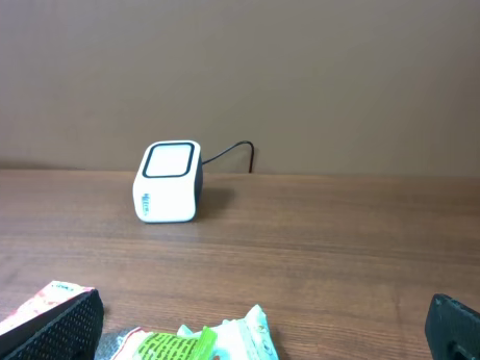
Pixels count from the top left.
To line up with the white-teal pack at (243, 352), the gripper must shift left.
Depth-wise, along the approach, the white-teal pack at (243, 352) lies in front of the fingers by 4.3 inches.
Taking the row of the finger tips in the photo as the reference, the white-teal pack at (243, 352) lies below it.
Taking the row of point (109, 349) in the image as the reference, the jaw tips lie above it.
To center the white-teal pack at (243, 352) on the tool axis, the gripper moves 0.7 inches to the left and 5.9 inches down.
